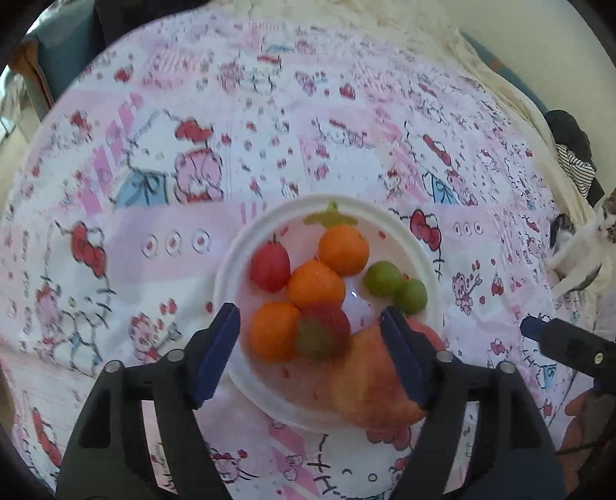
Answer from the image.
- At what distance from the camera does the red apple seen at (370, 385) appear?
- 111 millimeters
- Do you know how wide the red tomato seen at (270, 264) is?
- 32 millimeters
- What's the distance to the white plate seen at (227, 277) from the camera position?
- 157 millimeters
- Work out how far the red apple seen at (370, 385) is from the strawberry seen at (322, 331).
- 42 millimeters
